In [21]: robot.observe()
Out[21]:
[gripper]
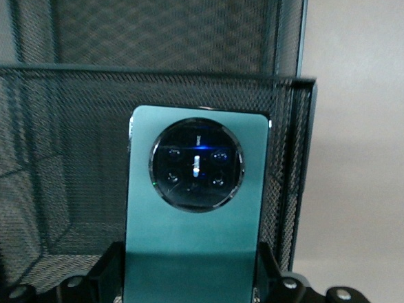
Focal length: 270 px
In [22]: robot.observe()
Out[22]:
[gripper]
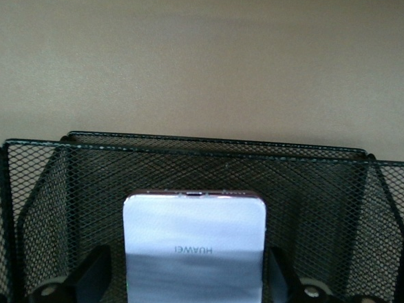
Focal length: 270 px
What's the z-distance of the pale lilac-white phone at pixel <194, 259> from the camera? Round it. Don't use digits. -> Five inches.
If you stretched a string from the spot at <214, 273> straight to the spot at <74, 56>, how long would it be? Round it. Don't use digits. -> Seven inches.
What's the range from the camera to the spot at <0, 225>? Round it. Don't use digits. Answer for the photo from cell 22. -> Six inches.
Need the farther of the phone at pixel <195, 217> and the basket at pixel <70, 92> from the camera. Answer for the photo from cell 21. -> The basket.
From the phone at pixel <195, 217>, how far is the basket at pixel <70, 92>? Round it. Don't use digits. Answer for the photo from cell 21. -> Ten inches.
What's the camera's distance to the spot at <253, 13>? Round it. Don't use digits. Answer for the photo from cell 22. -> Eight inches.
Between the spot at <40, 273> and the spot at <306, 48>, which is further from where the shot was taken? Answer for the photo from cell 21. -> The spot at <306, 48>.
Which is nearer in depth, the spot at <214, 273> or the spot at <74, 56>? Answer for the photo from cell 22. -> The spot at <214, 273>.
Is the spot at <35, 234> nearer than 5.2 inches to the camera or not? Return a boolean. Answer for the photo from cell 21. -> False
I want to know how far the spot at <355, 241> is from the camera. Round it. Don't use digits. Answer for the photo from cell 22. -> Nine inches.
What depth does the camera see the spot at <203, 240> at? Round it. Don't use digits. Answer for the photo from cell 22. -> Five inches.
